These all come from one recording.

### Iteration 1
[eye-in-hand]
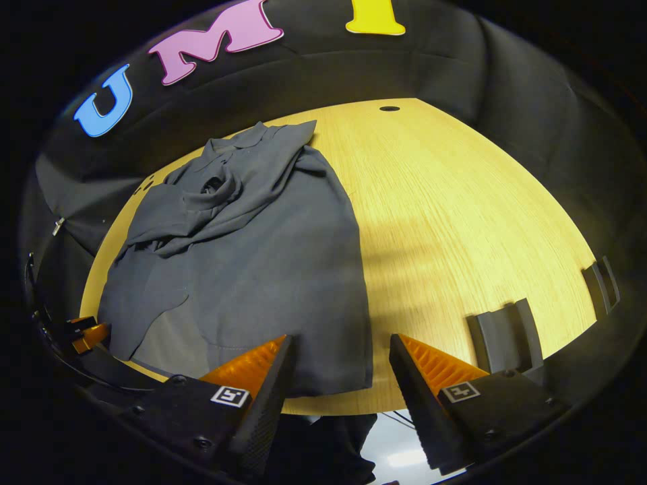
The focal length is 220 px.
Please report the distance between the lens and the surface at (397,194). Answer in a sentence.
The distance from the camera to the surface at (397,194) is 9.6 inches.
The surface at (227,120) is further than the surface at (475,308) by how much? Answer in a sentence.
The surface at (227,120) sits deeper in the scene than the surface at (475,308), by 15.7 inches.
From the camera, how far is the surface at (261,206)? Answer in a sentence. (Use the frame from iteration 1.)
Along the camera's viewing axis, the surface at (261,206) is 11.0 inches out.

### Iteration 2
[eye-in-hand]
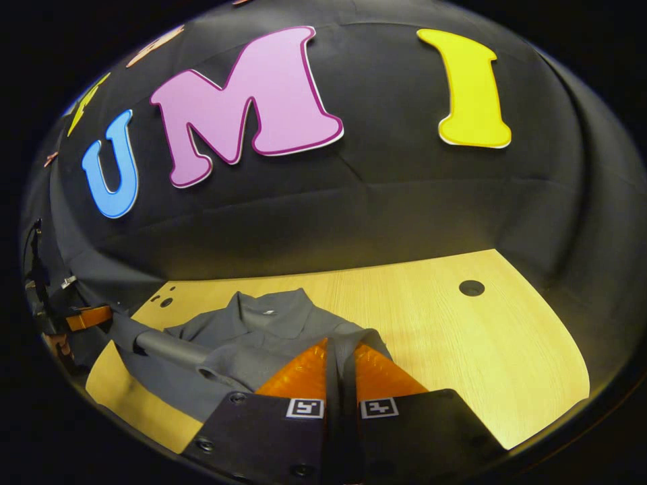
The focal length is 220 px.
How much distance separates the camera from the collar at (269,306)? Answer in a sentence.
From the look of it, the collar at (269,306) is 16.7 inches from the camera.
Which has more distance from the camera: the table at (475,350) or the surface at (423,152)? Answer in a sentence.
In this photo, of the surface at (423,152) and the table at (475,350), the more distant one is the surface at (423,152).
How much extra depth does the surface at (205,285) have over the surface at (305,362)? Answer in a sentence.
The extra depth of the surface at (205,285) over the surface at (305,362) is 18.7 inches.
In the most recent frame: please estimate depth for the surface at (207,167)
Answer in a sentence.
The distance between the lens and the surface at (207,167) is 13.3 inches.
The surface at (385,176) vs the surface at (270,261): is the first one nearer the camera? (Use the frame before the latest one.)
No
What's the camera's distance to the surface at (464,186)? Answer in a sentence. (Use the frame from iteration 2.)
Looking through the camera, the surface at (464,186) is about 13.2 inches away.
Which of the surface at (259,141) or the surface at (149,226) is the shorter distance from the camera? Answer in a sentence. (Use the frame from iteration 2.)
Between the surface at (259,141) and the surface at (149,226), the one more in the foreground is the surface at (259,141).
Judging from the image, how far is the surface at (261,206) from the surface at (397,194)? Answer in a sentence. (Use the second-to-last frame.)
Taking depth into account, the surface at (261,206) and the surface at (397,194) are 6.9 inches apart.
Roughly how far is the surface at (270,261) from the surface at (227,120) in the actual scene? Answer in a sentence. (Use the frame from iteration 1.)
Going straight from the surface at (270,261) to the surface at (227,120) covers 24.4 inches.
